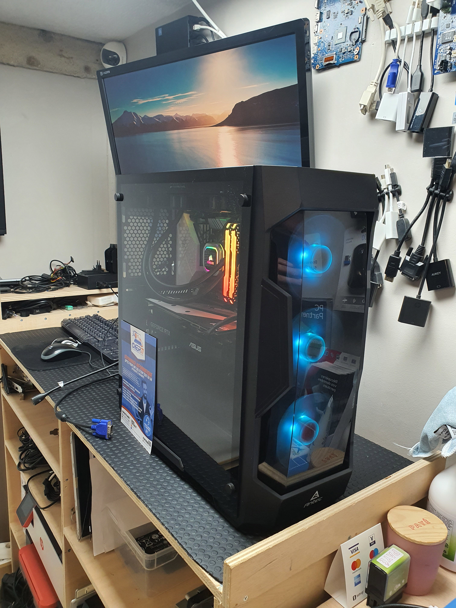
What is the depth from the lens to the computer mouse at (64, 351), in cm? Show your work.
Edge pixels: (42, 360), (82, 350)
Actual span across the line of sight ≈ 11.7 cm
Span in the image = √((82 - 42)² + (360 - 350)²) = 41 px
Focal length ≈ 460 px
Depth = focal length · actual span / span in the image = 460 · 11.7 / 41 = 131.3 cm
